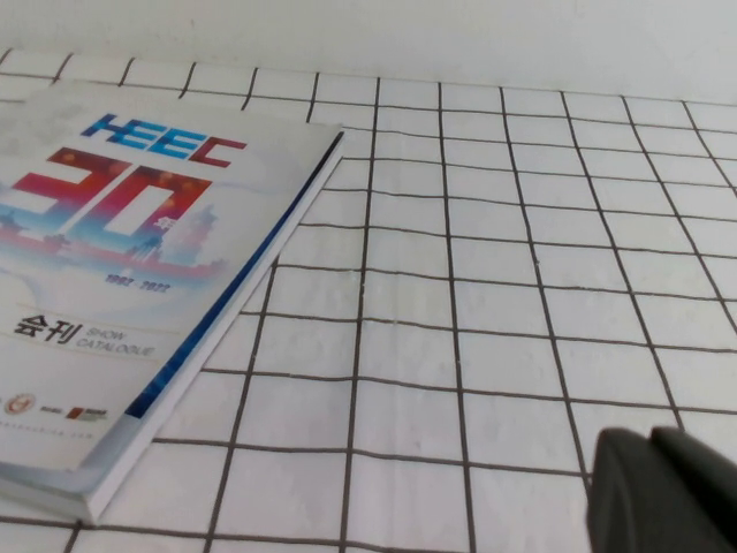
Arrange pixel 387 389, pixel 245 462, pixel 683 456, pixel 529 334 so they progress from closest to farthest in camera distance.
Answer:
pixel 683 456
pixel 245 462
pixel 387 389
pixel 529 334

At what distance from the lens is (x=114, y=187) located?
1.331ft

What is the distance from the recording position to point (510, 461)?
0.292 metres

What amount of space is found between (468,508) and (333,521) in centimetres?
5.3

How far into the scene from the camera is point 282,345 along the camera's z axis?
33.1 centimetres

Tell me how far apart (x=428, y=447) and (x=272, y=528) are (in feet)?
0.239

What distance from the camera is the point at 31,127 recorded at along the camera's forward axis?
17.74 inches

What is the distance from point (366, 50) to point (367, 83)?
0.025 metres

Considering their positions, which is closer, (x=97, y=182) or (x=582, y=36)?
(x=97, y=182)

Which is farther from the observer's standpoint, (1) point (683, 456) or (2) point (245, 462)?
(2) point (245, 462)

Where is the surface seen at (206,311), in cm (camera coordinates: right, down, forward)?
(-7.4, 0.9, 32.5)

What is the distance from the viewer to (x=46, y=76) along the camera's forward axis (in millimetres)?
514

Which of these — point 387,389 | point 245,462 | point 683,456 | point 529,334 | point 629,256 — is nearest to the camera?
point 683,456

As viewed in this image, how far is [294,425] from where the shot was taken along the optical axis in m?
0.296

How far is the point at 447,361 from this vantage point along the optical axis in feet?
1.086

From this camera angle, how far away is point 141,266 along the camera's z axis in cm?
35.1

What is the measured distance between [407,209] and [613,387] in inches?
6.40

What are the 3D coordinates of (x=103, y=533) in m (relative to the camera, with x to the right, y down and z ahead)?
(-0.095, 0.087, 0.254)

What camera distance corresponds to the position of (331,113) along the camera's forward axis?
50.6 cm

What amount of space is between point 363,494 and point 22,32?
1.544 feet

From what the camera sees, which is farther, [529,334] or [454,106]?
[454,106]

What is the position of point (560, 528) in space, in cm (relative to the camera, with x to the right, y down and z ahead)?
(7.4, 9.1, 27.1)

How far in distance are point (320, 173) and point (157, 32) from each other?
0.687 ft
